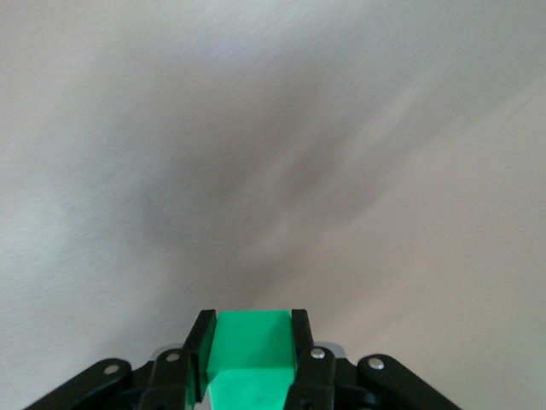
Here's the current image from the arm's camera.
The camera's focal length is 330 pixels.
Which is nearest the camera out of the spot at pixel 530,177 and the spot at pixel 459,289? Tell me briefly.

The spot at pixel 530,177 is closer.

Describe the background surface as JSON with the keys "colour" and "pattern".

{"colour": "pale grey-beige", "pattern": "plain with soft shadows"}

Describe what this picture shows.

A black robot gripper holds a green block at the bottom of the view, with a plain, pale greyish surface filling the rest.

From where this photo was taken, how far away is the spot at pixel 313,132? Tell me briefly.

Roughly 201 mm from the viewpoint.

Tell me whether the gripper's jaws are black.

Yes, they are black.

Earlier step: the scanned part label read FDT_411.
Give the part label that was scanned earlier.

FDT_411

How far does the green cube at 251,354 lie from the point of view of this shot? Tell me briefly.

Close to 138 mm.

